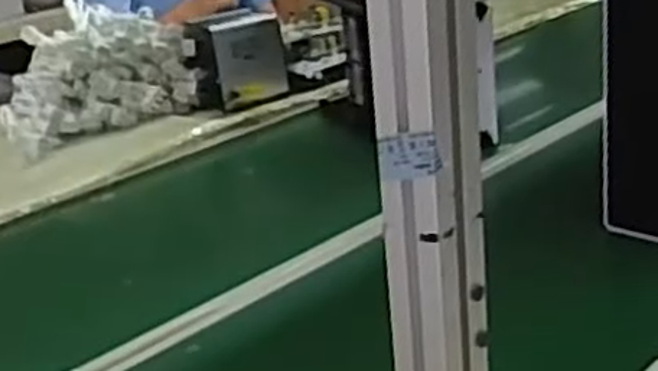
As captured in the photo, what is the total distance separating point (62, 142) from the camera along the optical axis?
5.109 feet

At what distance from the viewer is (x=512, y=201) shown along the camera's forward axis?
1435 mm

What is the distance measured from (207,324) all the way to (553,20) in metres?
1.316

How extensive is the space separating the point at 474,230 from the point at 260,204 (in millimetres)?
933

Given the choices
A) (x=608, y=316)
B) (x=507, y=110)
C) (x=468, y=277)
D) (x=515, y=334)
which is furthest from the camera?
(x=507, y=110)

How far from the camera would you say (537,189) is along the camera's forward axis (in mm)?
1398

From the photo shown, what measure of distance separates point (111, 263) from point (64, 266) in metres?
0.057

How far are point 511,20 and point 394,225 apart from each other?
1.694 m

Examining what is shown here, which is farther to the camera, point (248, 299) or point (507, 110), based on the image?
point (507, 110)

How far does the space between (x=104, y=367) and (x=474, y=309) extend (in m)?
0.492

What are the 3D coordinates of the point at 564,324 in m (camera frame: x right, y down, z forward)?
(0.340, 0.200, 1.374)

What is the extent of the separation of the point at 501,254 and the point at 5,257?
695 mm

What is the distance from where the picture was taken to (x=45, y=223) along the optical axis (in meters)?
1.319

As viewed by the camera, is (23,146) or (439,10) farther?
(23,146)

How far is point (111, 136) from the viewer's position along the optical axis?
5.171ft

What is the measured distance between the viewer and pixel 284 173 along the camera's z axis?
1.506 meters

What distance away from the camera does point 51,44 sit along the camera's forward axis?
1639 millimetres

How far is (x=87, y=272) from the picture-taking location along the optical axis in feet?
4.015

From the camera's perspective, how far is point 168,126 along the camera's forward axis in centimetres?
159.8

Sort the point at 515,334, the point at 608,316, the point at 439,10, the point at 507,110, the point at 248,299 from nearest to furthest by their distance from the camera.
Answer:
the point at 439,10 < the point at 248,299 < the point at 608,316 < the point at 515,334 < the point at 507,110

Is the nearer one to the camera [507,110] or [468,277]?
[468,277]

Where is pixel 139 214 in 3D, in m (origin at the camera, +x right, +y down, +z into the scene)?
(-0.253, 0.040, 1.352)

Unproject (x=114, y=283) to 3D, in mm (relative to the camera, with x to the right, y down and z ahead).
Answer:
(-254, 118, 1202)
